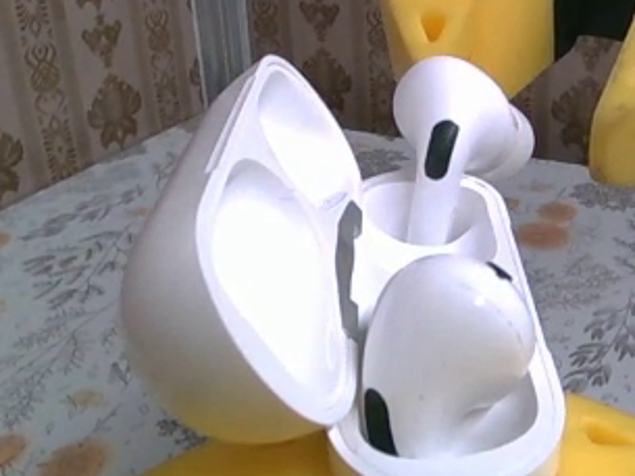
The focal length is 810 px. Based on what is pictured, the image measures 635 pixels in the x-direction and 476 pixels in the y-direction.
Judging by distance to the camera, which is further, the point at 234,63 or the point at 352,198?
the point at 234,63

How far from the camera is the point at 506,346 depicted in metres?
0.08

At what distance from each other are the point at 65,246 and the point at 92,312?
0.10m

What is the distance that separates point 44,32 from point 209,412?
70.5 centimetres

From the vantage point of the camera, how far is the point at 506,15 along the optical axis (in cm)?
14.9

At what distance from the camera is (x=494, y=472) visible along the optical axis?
71mm

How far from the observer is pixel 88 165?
2.579ft

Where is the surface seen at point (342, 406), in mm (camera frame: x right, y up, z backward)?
(2, -15, -76)

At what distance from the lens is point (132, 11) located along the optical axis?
0.79 metres

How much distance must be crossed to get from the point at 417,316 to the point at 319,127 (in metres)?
0.03

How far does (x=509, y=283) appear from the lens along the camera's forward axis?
80mm

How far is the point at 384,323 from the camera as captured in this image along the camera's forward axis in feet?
0.27

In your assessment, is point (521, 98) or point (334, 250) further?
point (521, 98)

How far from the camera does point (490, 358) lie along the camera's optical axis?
0.250 ft

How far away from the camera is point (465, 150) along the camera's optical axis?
0.375ft

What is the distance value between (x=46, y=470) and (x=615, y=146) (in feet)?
1.17

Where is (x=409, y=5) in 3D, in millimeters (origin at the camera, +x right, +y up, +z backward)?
(16, 41, -139)

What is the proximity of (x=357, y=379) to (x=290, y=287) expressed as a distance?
0.01 meters

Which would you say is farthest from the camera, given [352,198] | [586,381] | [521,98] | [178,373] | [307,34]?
[307,34]

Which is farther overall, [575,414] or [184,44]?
[184,44]

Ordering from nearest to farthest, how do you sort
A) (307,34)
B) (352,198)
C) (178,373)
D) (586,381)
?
1. (178,373)
2. (352,198)
3. (586,381)
4. (307,34)

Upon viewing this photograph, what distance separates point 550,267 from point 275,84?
18.15 inches

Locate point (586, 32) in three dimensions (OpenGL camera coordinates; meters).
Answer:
(0.068, 0.052, -0.194)
